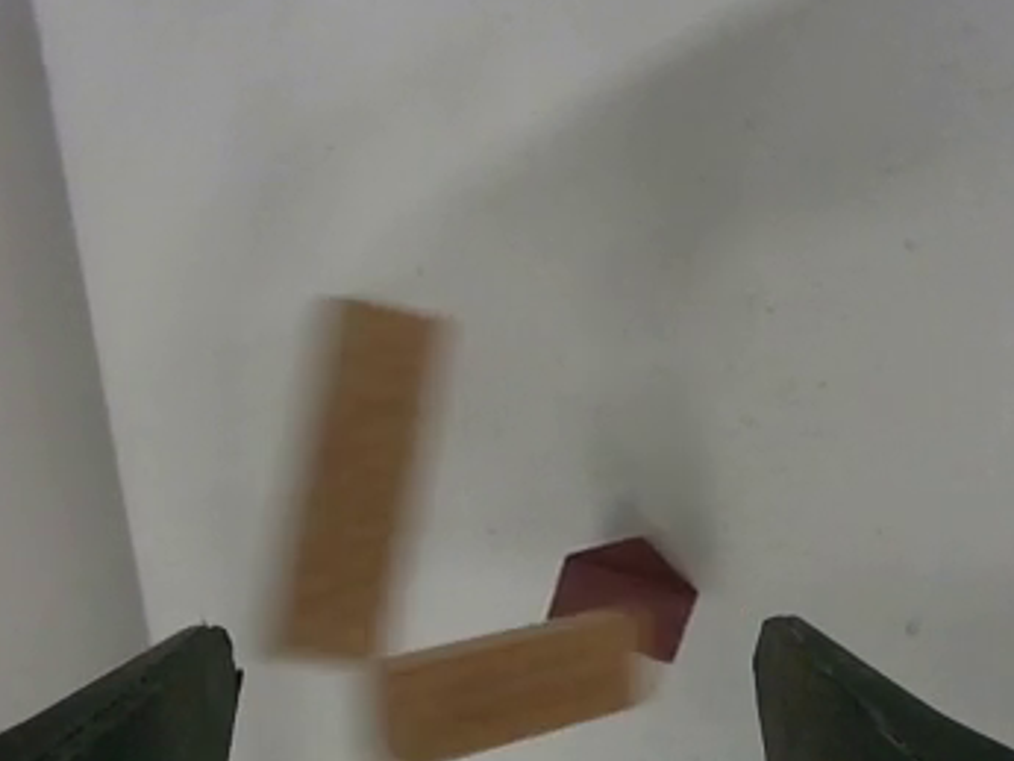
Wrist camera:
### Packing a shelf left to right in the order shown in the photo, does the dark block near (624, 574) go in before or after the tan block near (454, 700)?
After

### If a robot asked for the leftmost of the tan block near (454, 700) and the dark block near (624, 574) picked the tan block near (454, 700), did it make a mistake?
No

